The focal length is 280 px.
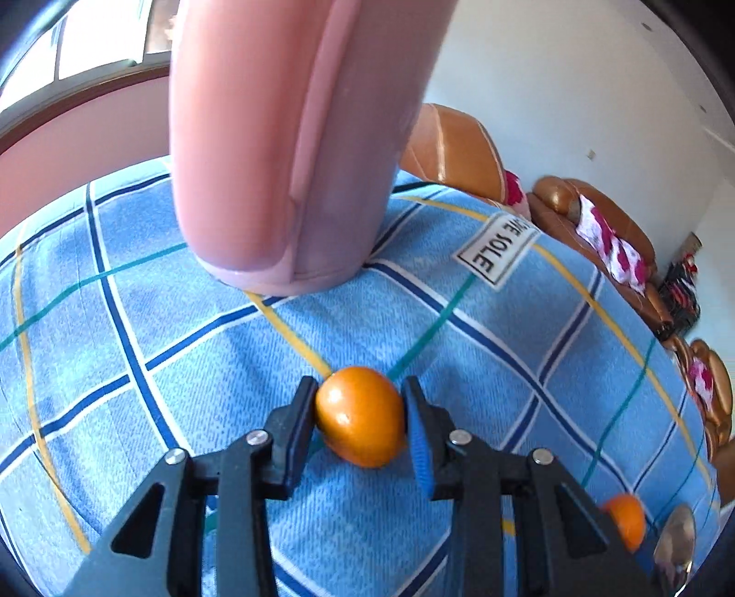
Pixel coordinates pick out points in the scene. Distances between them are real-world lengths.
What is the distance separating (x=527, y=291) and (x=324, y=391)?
0.388ft

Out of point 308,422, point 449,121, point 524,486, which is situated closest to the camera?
point 524,486

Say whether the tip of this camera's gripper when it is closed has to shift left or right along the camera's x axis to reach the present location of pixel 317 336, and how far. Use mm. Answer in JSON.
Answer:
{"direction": "left", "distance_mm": 19}

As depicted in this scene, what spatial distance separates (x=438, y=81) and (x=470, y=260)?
6.961 feet

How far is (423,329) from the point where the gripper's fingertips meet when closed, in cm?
4.3

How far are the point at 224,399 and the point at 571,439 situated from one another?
172 millimetres

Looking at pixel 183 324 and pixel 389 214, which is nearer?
pixel 183 324

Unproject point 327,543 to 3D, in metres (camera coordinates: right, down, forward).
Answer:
(-0.010, 0.076, 0.069)

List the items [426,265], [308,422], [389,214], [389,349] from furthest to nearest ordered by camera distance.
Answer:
[389,214] → [426,265] → [389,349] → [308,422]

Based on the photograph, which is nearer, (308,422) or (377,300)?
(308,422)

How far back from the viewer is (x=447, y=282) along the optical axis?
0.145 m

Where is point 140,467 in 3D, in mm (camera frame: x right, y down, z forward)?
(-78, 55, 66)

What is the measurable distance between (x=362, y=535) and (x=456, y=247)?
0.479 ft

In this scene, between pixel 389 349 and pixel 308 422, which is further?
pixel 389 349

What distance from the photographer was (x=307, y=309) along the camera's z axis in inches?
5.35

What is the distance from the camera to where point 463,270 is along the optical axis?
0.472 ft

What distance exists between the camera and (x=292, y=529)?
70mm

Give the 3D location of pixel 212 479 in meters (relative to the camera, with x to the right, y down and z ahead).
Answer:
(-0.042, 0.048, 0.063)

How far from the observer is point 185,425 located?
3.28 inches

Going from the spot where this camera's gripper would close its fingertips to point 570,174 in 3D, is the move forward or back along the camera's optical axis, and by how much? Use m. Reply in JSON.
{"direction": "forward", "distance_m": 1.572}

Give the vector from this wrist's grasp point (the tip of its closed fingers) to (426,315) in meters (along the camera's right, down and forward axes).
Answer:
(0.035, -0.034, 0.012)

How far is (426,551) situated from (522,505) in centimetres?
4.2

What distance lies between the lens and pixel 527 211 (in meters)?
1.379

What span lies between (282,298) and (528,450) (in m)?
0.142

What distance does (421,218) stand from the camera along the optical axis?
0.169 m

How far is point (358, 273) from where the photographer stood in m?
0.156

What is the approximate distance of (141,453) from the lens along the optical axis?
0.070 metres
